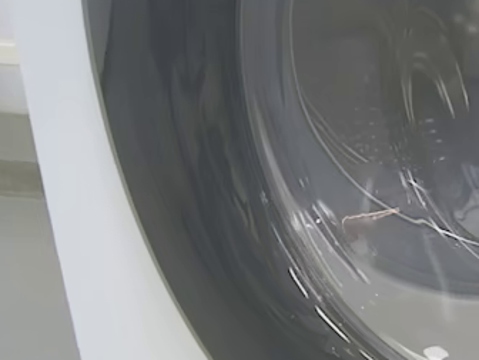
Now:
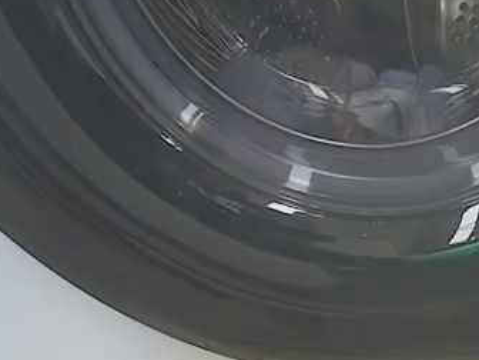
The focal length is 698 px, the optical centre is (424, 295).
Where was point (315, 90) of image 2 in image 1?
[434, 190]
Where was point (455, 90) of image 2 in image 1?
out of view
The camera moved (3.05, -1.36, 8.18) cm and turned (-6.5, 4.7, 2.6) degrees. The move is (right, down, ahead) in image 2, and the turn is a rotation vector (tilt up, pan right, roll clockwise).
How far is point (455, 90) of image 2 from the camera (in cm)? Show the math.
In image 1: out of view, so can't triangulate
Depth ≈ 37.9 cm
